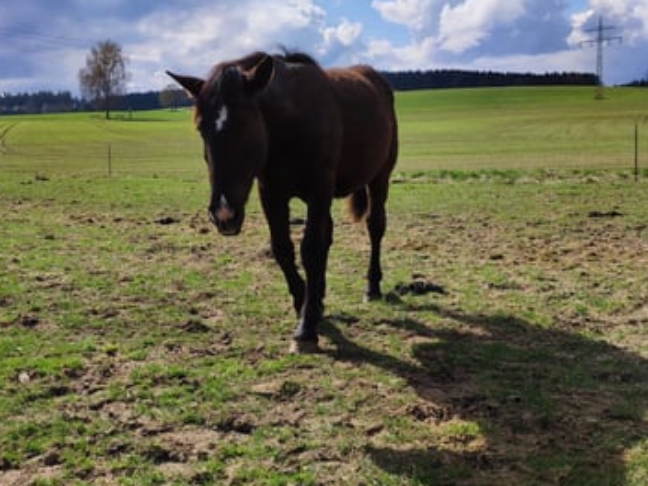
Give me the range from the camera to the horse near (297, 159). Round it.
413 centimetres
